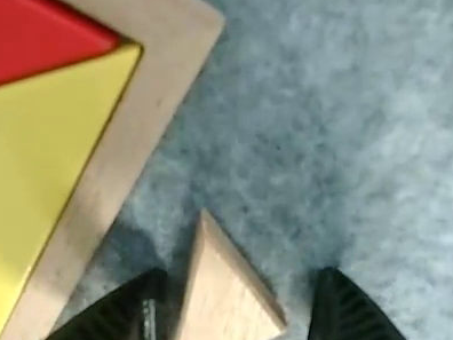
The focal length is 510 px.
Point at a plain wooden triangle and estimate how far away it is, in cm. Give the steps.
Pixel: (217, 307)
Edge pixels: (184, 299), (285, 323)
Apparent size = √((285 - 184)² + (323 - 299)²) = 104 px
Physical size ≈ 2.4 cm
Distance = focal length × physical size / apparent size = 510 × 2.4 / 104 = 11.8 cm
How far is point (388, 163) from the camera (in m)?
0.102
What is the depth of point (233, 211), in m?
0.109
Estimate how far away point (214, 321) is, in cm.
11.5
